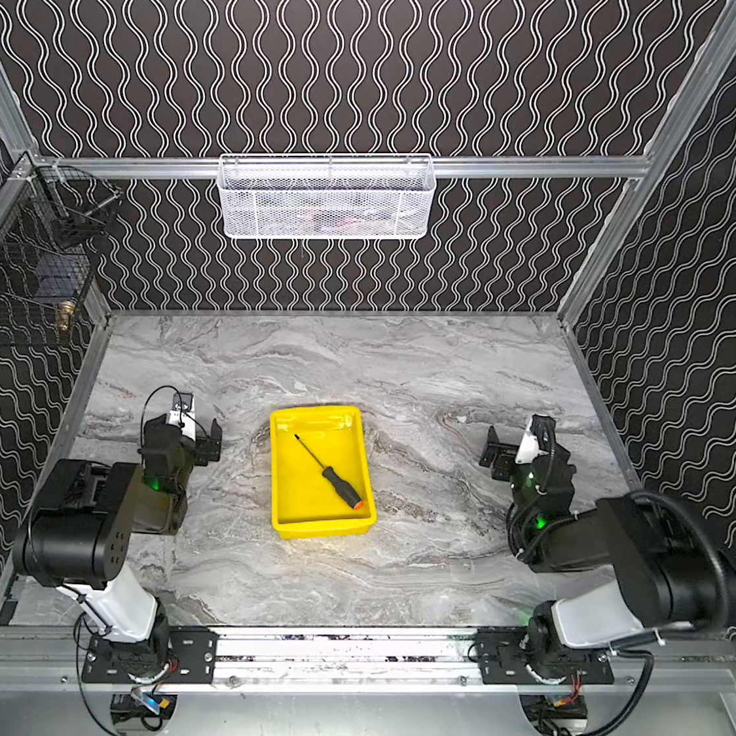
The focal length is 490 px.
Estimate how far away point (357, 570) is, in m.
0.849
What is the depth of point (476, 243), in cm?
111.6
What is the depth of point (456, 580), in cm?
83.6
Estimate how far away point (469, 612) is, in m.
0.804
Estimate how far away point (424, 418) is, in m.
1.039
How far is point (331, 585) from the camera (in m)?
0.831
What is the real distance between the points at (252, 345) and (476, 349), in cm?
53.5
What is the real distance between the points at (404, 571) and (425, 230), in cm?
63.0
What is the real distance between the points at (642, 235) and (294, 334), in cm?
76.9
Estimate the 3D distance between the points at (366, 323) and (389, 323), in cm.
5.8
